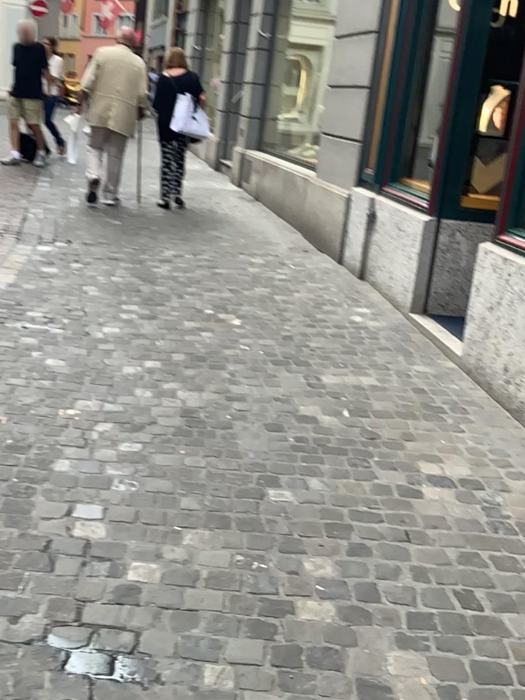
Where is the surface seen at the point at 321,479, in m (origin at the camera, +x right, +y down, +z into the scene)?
(0.20, 0.45, 3.28)

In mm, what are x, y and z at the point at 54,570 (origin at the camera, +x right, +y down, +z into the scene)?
(-556, 584, 2500)

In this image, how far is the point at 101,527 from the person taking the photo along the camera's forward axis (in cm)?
276

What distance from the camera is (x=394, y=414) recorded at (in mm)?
3985

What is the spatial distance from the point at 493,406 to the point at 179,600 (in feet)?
7.31

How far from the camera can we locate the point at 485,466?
3.53m

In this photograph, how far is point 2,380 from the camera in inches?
149

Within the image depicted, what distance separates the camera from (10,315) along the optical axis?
464 cm

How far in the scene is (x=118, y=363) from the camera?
4214 mm

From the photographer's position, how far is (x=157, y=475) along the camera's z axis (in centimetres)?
316

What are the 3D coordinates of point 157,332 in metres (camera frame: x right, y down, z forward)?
(-0.54, -0.09, 4.72)

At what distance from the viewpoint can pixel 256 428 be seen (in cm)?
368

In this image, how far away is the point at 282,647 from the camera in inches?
90.7

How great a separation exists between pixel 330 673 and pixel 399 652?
0.21 m
